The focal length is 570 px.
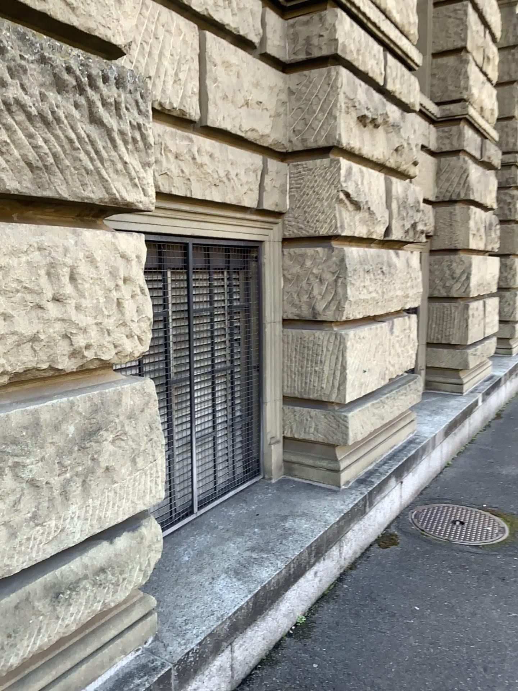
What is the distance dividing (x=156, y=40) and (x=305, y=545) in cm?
235

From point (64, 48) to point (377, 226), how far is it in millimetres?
2554

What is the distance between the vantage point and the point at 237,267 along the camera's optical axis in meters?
3.39

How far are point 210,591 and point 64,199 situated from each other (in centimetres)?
168

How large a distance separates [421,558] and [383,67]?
314 cm

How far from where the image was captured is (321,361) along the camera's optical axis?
353 cm

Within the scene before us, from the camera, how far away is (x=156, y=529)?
202 centimetres

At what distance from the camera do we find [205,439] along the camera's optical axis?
320 cm

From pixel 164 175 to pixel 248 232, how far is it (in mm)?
877

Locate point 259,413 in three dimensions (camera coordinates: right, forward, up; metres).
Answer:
(0.01, 3.66, -0.48)

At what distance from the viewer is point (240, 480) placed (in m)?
3.61

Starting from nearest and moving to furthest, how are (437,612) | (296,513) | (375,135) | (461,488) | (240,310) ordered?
(437,612), (296,513), (240,310), (375,135), (461,488)

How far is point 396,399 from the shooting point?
4.21m

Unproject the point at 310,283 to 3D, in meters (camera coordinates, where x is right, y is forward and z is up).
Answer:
(0.32, 3.51, 0.33)

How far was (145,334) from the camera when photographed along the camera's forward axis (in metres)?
1.94

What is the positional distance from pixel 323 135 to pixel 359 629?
106 inches

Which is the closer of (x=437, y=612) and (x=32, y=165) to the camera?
(x=32, y=165)

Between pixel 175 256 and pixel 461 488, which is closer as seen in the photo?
pixel 175 256

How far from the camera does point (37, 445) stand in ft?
5.17

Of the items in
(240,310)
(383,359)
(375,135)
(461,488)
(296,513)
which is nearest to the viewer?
(296,513)

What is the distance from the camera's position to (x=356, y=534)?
333 centimetres

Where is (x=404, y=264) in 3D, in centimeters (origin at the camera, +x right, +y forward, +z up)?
(104, 405, 52)
